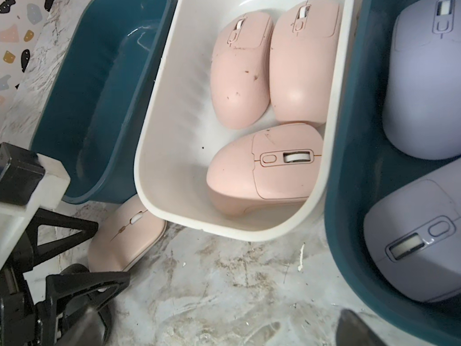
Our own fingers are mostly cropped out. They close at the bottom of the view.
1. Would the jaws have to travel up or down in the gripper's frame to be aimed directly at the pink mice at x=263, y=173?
down
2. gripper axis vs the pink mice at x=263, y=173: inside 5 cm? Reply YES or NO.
YES
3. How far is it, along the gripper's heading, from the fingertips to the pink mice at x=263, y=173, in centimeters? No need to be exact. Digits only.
13
